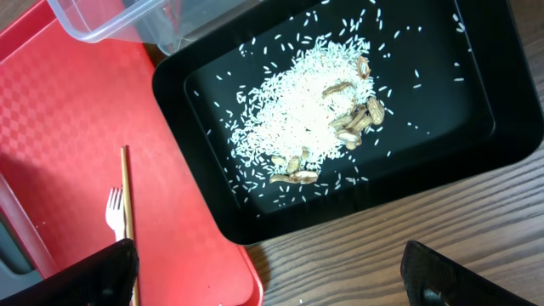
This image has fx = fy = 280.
From where the camera is, is the surface at x=421, y=99 the more distant one compared to the surface at x=111, y=127?

no

Which is nearer to the camera, would you say: the surface at x=127, y=38 or the surface at x=182, y=184?

the surface at x=127, y=38

Quick check: how far is the surface at x=111, y=127 from the surface at x=330, y=59? I need it in inches.

9.8 inches

How far away does the surface at x=102, y=138 sit from the point where this was shot? I need it in inches.

12.5 inches

Work out how far the surface at x=514, y=86 is from the camera's viewpoint. I need it in inches.

7.9 inches

